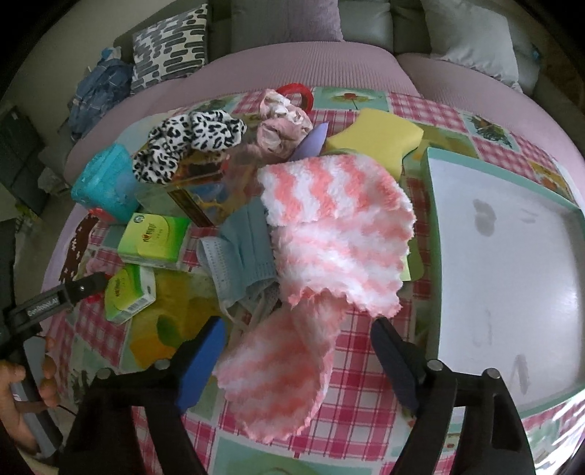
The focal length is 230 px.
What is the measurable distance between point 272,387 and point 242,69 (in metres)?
0.662

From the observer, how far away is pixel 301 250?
10.8 cm

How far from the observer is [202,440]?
0.119 meters

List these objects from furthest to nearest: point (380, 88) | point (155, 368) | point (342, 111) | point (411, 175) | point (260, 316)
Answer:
point (380, 88) > point (342, 111) > point (411, 175) > point (260, 316) > point (155, 368)

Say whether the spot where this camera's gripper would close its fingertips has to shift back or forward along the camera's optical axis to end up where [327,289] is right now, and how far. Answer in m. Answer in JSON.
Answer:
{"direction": "back", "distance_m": 0.031}

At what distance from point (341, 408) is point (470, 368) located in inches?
3.96

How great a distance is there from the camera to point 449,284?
0.470 ft

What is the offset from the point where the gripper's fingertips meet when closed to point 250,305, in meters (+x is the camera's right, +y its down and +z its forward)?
(-0.034, -0.003, 0.025)

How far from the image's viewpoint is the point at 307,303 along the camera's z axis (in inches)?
4.17

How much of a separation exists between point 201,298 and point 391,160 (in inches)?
7.86

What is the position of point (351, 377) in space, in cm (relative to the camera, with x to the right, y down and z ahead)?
(3.7, 8.1, 13.3)

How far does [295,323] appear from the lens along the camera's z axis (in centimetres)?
11.7

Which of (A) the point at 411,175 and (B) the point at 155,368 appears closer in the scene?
(B) the point at 155,368

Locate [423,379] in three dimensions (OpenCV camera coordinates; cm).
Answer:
(4.6, 4.5, 6.4)

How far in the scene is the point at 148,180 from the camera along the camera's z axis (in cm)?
13.5

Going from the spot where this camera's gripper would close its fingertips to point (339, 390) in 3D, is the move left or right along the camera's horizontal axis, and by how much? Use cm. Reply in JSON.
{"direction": "right", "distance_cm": 2.8}

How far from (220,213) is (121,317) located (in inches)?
5.56

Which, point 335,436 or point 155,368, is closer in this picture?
point 155,368

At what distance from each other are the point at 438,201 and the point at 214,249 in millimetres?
201

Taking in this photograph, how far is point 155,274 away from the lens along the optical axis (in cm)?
18.8

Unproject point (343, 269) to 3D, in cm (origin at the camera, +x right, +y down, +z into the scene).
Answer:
(2.3, 0.6, 11.0)

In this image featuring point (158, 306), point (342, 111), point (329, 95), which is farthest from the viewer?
point (329, 95)

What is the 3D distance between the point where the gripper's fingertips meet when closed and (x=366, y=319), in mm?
51

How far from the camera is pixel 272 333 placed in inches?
4.95

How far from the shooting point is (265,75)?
37.6 centimetres

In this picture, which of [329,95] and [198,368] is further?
[329,95]

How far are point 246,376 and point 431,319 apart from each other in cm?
12.6
